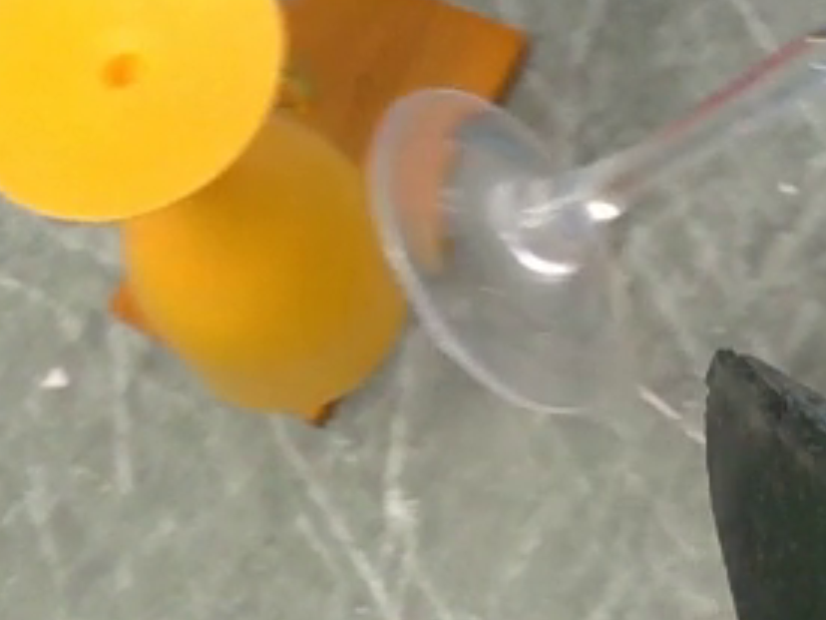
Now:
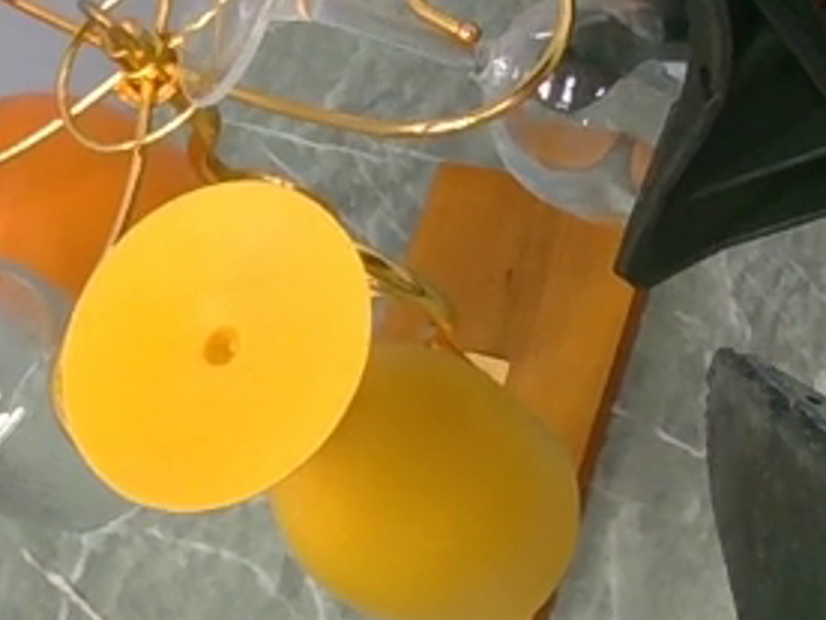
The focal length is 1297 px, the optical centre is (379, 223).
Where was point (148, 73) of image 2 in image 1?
out of view
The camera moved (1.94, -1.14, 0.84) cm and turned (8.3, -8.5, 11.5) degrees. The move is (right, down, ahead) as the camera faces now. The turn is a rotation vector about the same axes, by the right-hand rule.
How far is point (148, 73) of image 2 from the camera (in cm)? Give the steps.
Match in image 1: out of view, so can't triangulate
Depth by eye ≈ 35.8 cm
